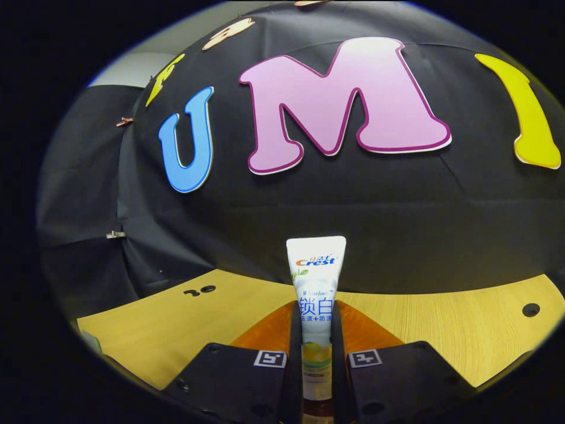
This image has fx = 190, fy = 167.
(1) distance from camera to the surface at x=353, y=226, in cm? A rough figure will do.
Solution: ~31 cm
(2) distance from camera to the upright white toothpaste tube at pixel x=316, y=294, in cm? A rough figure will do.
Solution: ~12 cm
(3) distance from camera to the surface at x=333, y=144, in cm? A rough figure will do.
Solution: ~28 cm
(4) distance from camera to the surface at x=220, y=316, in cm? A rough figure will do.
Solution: ~38 cm
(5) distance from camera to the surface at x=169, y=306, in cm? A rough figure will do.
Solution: ~43 cm
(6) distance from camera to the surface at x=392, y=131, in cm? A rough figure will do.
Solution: ~22 cm
